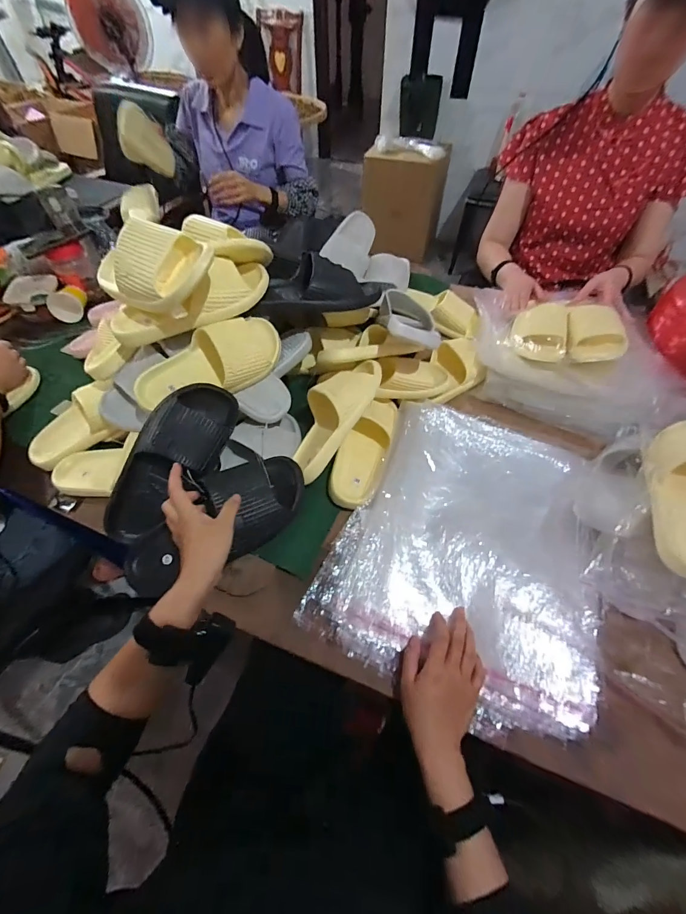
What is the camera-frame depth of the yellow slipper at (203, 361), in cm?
56.7
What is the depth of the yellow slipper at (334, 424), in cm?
60.5
